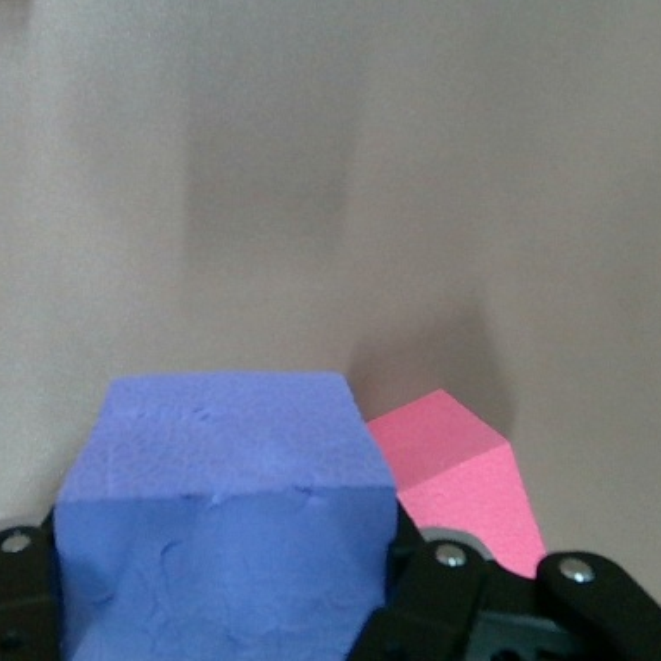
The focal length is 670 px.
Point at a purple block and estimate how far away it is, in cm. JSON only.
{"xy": [226, 504], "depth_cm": 11.0}
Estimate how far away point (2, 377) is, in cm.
26.7
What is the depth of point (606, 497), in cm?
31.8
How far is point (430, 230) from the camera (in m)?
0.29
